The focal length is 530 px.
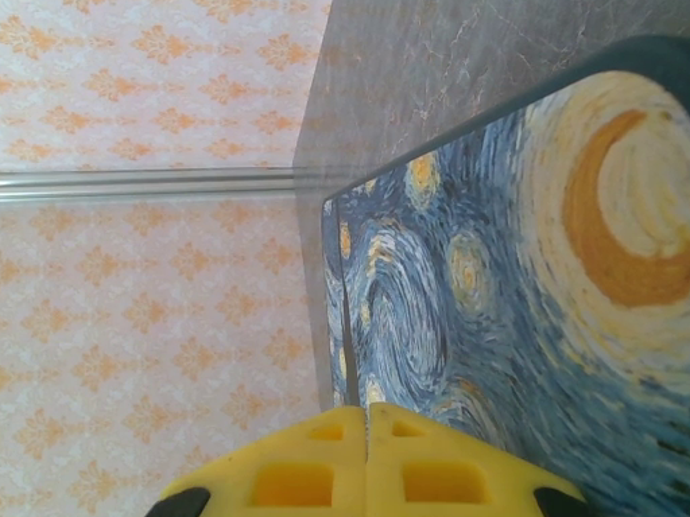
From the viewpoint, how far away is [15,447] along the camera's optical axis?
26.42 inches

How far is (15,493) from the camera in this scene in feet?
2.159

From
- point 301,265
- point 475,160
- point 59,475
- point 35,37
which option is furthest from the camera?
point 301,265

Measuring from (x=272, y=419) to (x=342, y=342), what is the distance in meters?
0.598

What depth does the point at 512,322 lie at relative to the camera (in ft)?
0.277

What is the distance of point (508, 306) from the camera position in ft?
0.280

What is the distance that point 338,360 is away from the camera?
185mm

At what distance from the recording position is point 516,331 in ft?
0.275

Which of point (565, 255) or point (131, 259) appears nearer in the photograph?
point (565, 255)

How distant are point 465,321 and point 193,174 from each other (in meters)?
0.750

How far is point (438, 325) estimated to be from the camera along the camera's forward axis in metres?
0.110

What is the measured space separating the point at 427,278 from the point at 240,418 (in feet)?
2.200

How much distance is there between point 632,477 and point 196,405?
72.3 centimetres

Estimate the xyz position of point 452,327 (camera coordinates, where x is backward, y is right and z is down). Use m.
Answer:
(-0.105, 0.021, 0.014)

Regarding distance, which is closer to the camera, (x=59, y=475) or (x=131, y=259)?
(x=59, y=475)

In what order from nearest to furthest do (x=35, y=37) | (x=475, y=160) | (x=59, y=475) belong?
1. (x=475, y=160)
2. (x=35, y=37)
3. (x=59, y=475)

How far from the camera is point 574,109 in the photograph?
6.5 centimetres

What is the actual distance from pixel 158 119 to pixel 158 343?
30.2 centimetres

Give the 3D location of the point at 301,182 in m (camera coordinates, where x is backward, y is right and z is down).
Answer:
(-0.722, -0.059, -0.105)

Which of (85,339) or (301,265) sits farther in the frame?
(301,265)

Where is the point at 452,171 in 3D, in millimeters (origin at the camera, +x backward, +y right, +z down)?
(-99, 21, -17)

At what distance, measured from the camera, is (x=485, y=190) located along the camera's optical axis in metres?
0.088
